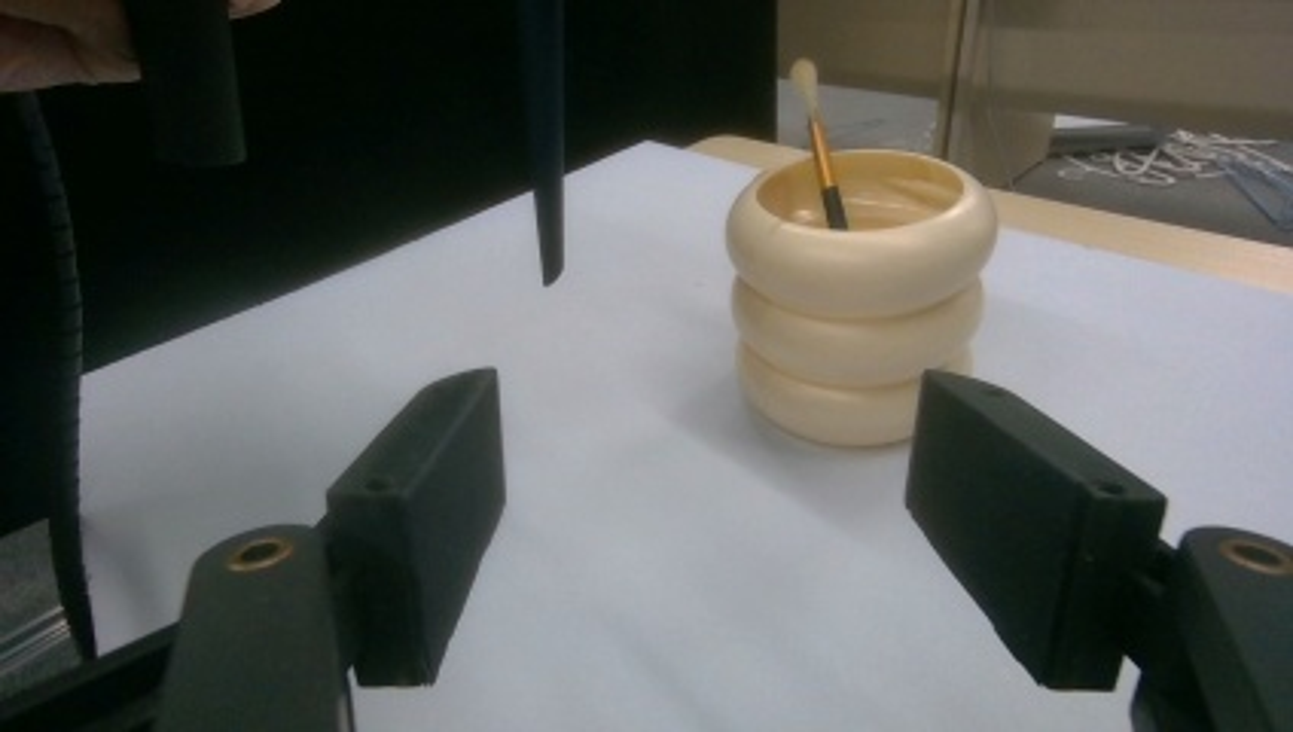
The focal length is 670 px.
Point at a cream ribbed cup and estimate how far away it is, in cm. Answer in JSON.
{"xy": [861, 291], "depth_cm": 22.8}
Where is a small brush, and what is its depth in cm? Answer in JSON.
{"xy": [815, 129], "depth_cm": 28.0}
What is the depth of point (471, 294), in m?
0.436
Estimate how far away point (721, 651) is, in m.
0.216
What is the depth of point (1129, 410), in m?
0.276
